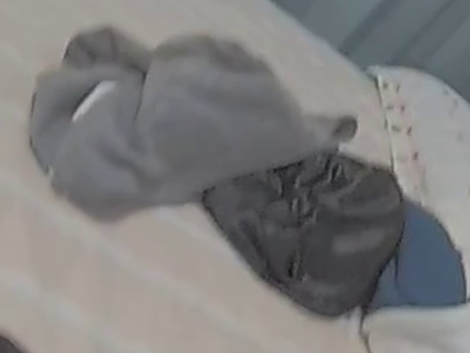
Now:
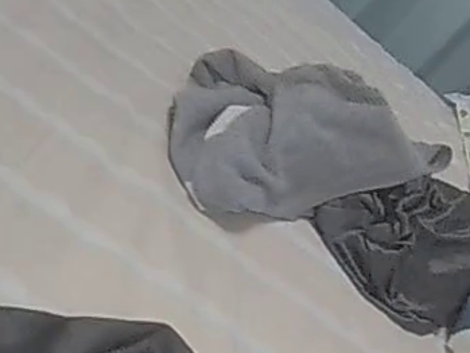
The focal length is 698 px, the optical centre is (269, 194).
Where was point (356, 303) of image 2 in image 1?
[253, 291]
